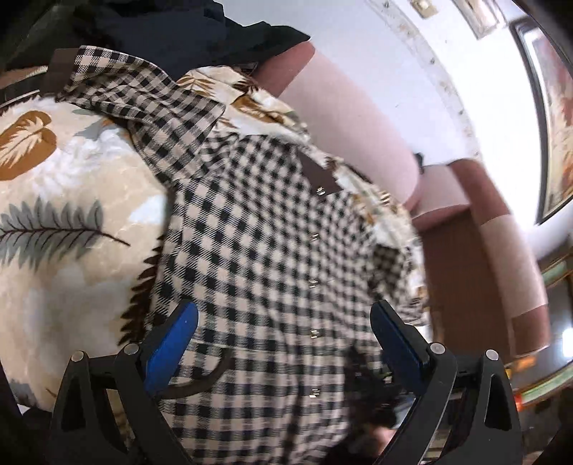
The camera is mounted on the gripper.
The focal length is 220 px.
Question: How far away from the viewer does pixel (268, 139) sit?
Answer: 380mm

Question: If I'm looking through this camera, how far away is pixel (137, 78)?
Answer: 215mm

Question: What's the camera depth reading for pixel (249, 274)?
Answer: 273mm

Question: i need the depth for pixel (365, 390)
Answer: 310mm

Question: From the camera's point of view, which is nearer: pixel (187, 333) or pixel (122, 120)?
Answer: pixel (187, 333)

Question: For the log: distance between pixel (365, 390) and pixel (249, 274)?
Answer: 297mm

Question: Let me know the depth of pixel (447, 246).
Answer: 834mm

